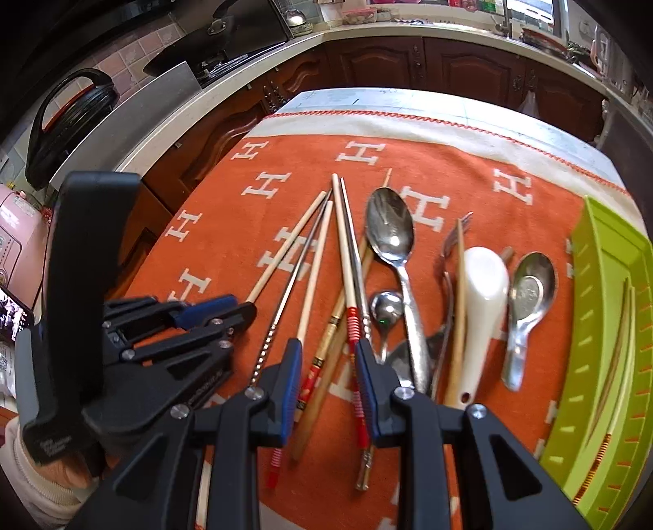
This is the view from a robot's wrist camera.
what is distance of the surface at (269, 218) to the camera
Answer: About 23.9 centimetres
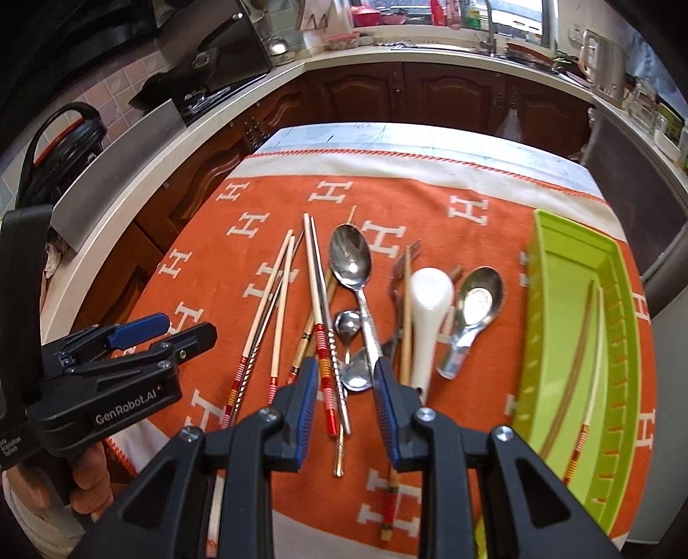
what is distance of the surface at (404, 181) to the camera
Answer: About 30.9 centimetres
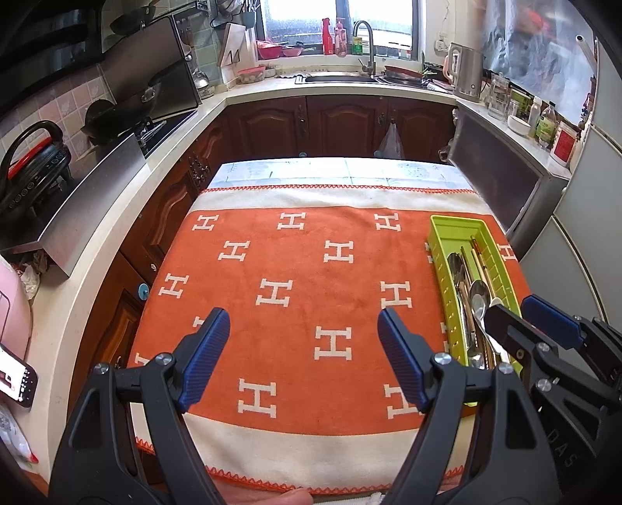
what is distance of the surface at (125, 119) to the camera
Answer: About 50.7 centimetres
